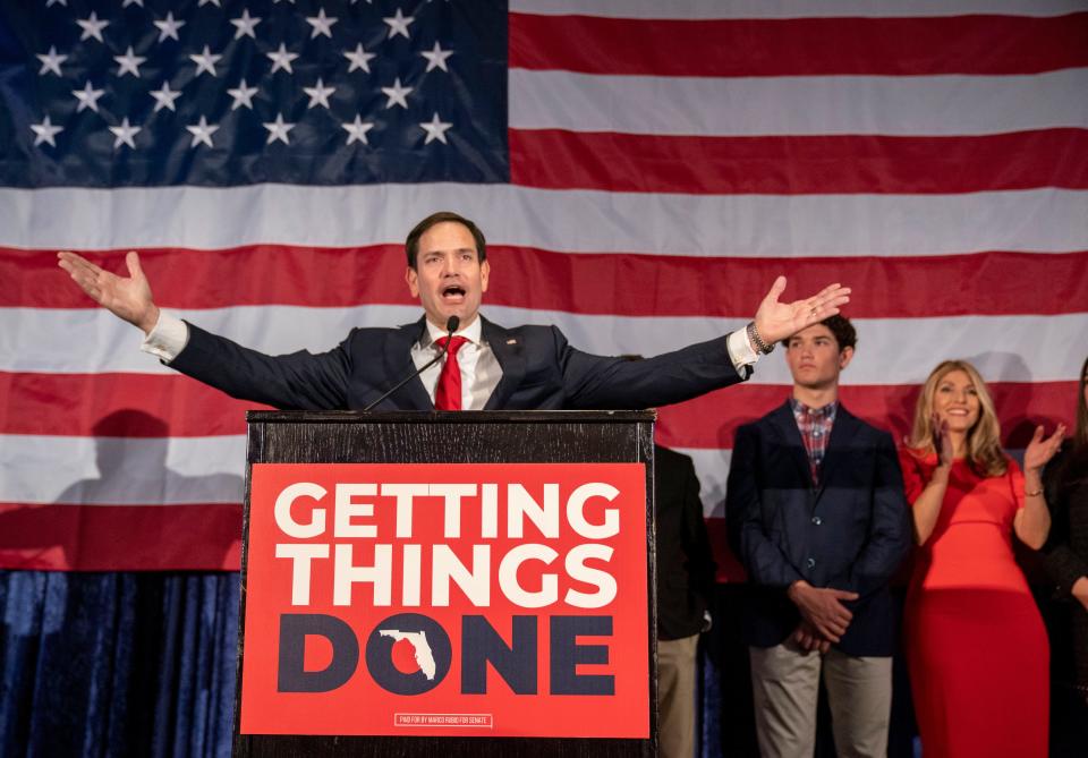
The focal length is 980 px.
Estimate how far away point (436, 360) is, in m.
1.874
